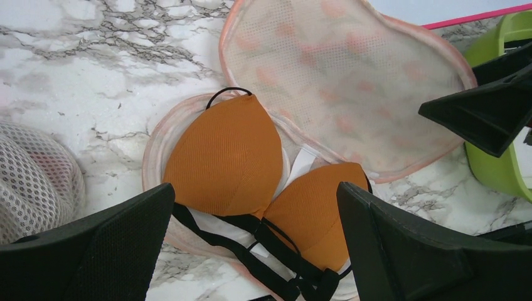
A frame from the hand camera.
bra in frame ... true
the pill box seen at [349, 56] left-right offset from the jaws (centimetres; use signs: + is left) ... not in this picture
